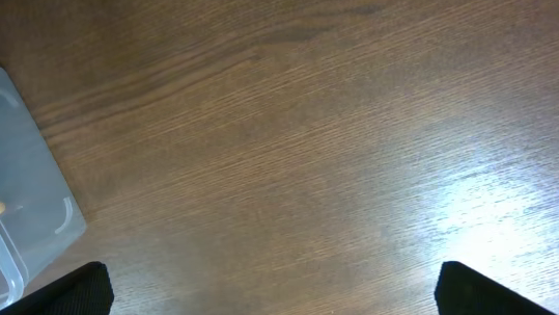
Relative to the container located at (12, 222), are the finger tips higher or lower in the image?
lower

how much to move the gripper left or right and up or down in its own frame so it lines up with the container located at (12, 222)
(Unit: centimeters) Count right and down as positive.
[-18.1, 6.9]

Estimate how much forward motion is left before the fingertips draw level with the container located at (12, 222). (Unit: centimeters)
12.1

